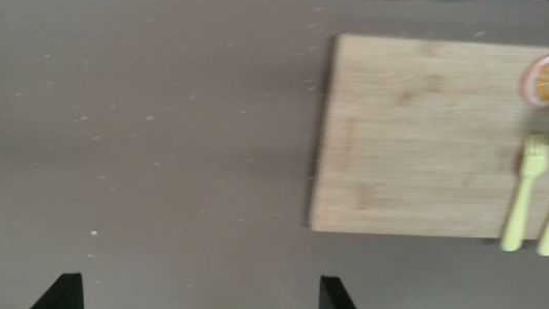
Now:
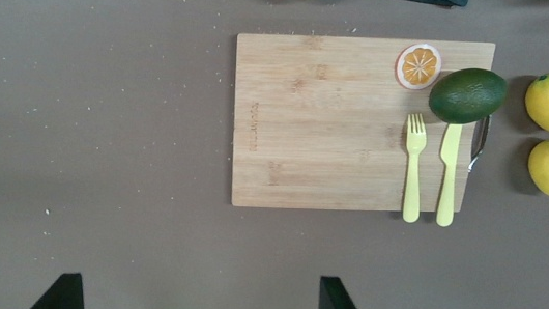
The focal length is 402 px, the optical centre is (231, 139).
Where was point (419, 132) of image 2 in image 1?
[537, 154]
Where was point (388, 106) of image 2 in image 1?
[507, 124]
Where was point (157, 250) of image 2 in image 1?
[219, 274]
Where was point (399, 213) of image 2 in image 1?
[498, 240]
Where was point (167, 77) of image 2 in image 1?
[248, 83]
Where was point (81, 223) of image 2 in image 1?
[133, 245]
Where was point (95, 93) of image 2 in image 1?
[159, 100]
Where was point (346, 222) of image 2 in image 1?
[433, 247]
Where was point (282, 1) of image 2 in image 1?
out of view
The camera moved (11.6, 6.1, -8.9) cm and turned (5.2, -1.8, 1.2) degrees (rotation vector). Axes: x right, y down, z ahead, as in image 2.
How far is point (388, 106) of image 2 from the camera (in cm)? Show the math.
Same point in image 1: (507, 124)
Lens distortion: small
Corrected for the turn = (507, 124) rotated by (-5.2, 1.8, -1.2) degrees = (526, 155)
Parallax in x = 526 - 388 = 138 px
Pixels from centre = 526 - 231 = 295 px
Depth = (focal length · move right - pixels from centre · move ahead) / parallax = (402 · 11.6 - 295 · (-8.9)) / 138 = (4663.2 - (-2625.5)) / 138 = 7288.7 / 138 = 52.8 cm
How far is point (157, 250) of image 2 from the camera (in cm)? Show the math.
Same point in image 1: (219, 274)
Lens distortion: small
Corrected for the turn = (219, 274) rotated by (-5.2, 1.8, -1.2) degrees = (235, 316)
Parallax in x = 235 - 157 = 78 px
Pixels from centre = 235 - 231 = 4 px
Depth = (focal length · move right - pixels from centre · move ahead) / parallax = (402 · 11.6 - 4 · (-8.9)) / 78 = (4663.2 - (-35.6)) / 78 = 4698.8 / 78 = 60.2 cm
